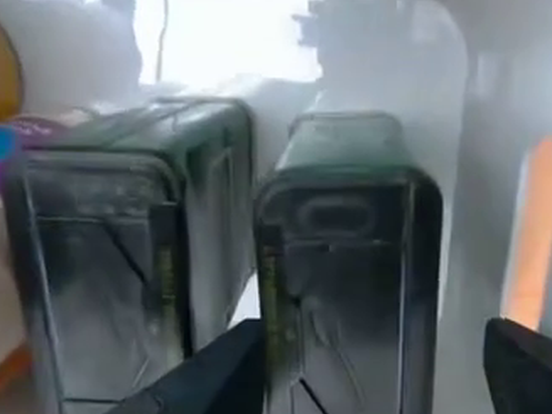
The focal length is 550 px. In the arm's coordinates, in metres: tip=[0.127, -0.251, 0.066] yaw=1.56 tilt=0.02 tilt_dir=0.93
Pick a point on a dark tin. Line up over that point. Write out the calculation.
Dark tin: at (341, 305)
Where the gripper would land: (370, 347)
Gap right in the image ≈ -0.007 m
Gap up in the image ≈ 0.016 m
Image right, in the arm's axes = (cos(yaw), sin(yaw)) = (cos(1.56), sin(1.56)) = (0.011, 1.000)
Image up, in the arm's axes = (-sin(yaw), cos(yaw)) = (-1.000, 0.011)
Move = gap right * image right + gap up * image up = -0.007 * (0.011, 1.000) + 0.016 * (-1.000, 0.011) = (-0.016, -0.007) m
New position = tip + move = (0.127, -0.251) + (-0.016, -0.007) = (0.111, -0.258) m
Distance to move = sqrt((-0.016)^2 + (-0.007)^2) = 0.017 m
Lined up already (within 0.02 m)? 0.017 < 0.02, so yes
